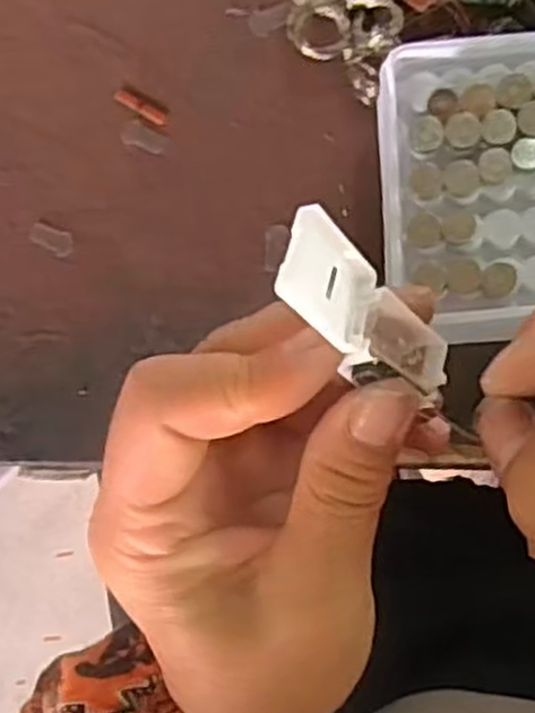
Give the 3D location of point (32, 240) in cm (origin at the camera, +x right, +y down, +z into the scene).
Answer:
(-9.2, -4.5, 34.4)

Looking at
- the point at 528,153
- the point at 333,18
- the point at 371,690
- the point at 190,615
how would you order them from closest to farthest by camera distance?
1. the point at 190,615
2. the point at 528,153
3. the point at 333,18
4. the point at 371,690

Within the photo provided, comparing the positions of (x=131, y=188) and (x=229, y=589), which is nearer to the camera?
(x=229, y=589)

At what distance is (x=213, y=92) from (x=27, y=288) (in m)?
0.10

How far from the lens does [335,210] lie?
0.34m

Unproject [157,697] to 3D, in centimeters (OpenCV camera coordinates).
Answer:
(-3.0, 9.3, 22.5)

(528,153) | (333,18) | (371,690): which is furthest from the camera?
(371,690)

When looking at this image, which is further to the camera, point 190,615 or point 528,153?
point 528,153

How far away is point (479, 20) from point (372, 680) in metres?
0.28

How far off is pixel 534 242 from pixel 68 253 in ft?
0.57

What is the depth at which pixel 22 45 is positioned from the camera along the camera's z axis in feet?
1.16

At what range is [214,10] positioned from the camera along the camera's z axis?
346mm

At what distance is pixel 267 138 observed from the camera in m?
0.34

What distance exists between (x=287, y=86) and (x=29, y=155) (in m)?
0.10

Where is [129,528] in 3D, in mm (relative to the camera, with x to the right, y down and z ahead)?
(-31, 39, 193)

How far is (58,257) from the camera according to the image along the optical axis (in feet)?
1.12

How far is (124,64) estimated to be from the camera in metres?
0.35

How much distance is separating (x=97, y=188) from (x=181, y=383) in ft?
0.60

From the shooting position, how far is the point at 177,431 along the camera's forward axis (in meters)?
0.18

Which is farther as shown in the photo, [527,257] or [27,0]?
[27,0]

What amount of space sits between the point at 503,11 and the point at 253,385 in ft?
0.67

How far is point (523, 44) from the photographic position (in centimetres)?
29.9

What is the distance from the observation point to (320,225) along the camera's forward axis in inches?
6.84
